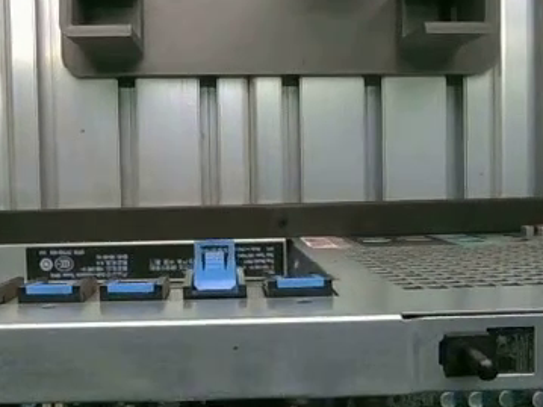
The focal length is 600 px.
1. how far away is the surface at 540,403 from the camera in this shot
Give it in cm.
Depth: 28.1 centimeters.
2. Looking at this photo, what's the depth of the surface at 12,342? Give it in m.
0.119 meters.
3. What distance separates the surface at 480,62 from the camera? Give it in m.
Its depth is about 0.298 meters.
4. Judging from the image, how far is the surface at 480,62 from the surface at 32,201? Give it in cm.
approx 22.8 centimeters
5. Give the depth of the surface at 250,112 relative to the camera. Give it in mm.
Roughly 290 millimeters.
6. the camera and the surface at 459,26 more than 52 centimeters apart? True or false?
False.
